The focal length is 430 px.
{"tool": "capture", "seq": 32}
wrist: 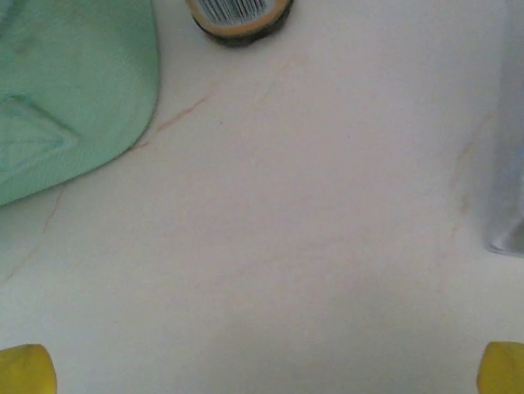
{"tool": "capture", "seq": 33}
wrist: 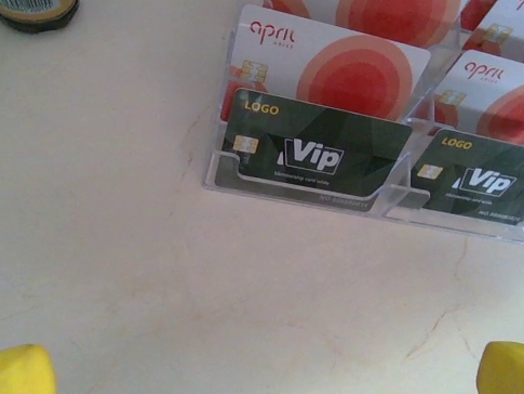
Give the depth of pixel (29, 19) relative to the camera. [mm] It's 212 millimeters away.
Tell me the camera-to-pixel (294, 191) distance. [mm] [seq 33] 221 millimeters or so.
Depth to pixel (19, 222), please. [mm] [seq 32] 186 millimeters from the camera.
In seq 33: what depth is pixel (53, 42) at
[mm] That's 225 millimeters.
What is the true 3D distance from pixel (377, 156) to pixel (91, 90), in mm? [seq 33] About 150 millimeters apart.
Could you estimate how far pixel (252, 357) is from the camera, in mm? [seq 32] Close to 151 millimeters.
